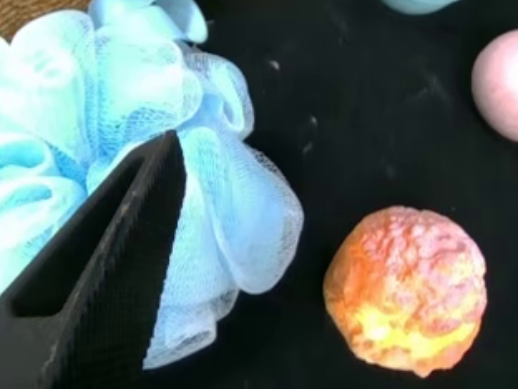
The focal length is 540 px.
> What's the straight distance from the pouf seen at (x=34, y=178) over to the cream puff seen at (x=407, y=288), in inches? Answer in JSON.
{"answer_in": 5.7}
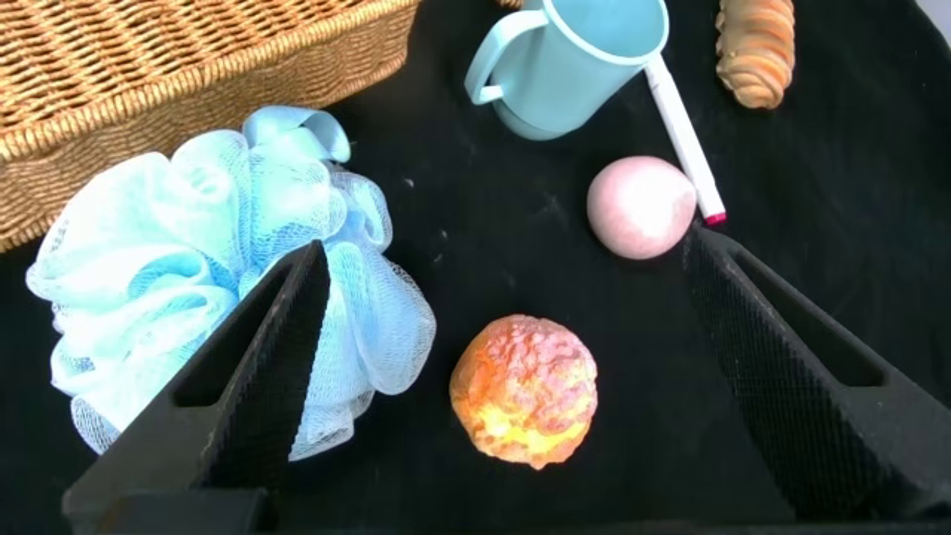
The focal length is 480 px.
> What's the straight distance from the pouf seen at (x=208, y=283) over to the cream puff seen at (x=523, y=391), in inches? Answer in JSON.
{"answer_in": 5.5}
